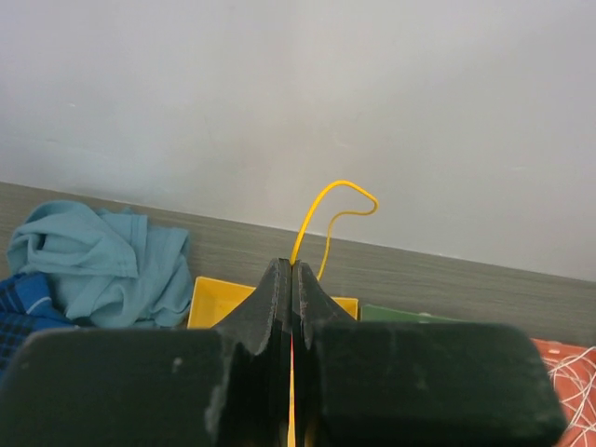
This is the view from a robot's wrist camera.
(1) Which of the point at <250, 136> or the point at <309, 98> is the shorter distance from the camera?
Solution: The point at <309, 98>
(2) Judging by depth only, is the point at <423, 195> nearer to the viewer than the point at <495, 284>?
Solution: Yes
(3) camera to the point at <246, 359> distance pls
Solution: 0.043 m
(4) What's the straight distance from the point at <423, 195> over to the point at <64, 283>?
Solution: 0.391 m
(5) Depth of the point at <6, 129> from the viewer?
Solution: 0.373 m
(6) Estimate the camera's range to the point at <64, 283>.
Solution: 0.367 m
